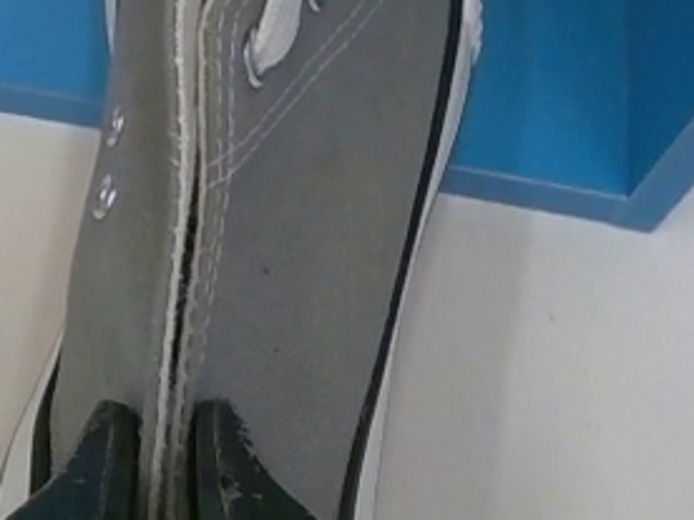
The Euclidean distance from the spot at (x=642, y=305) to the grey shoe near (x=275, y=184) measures 144 mm.
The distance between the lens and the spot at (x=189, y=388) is 132 mm.
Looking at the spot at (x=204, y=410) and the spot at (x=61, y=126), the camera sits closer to the spot at (x=204, y=410).
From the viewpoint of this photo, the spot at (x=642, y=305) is 266 mm away.
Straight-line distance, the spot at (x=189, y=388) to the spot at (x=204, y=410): 6 mm.
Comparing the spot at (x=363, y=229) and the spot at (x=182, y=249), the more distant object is the spot at (x=363, y=229).
